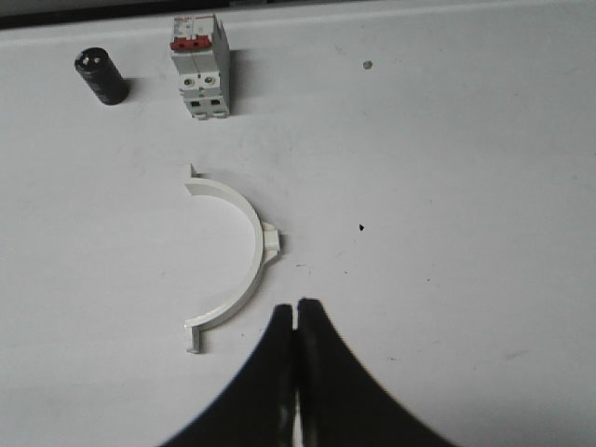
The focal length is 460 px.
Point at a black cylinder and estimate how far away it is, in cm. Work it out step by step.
Position in the image: (94, 64)
Opposite edges: (89, 85), (115, 66)
Size in pixels = sqrt((115 - 89)**2 + (85 - 66)**2) = 32 px
Physical size ~ 2.8 cm
Distance from the camera = focal length * physical size / size in pixels = 460 * 2.8 / 32 = 40.2 cm
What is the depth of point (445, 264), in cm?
35.2
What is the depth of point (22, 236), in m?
0.388
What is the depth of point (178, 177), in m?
0.402
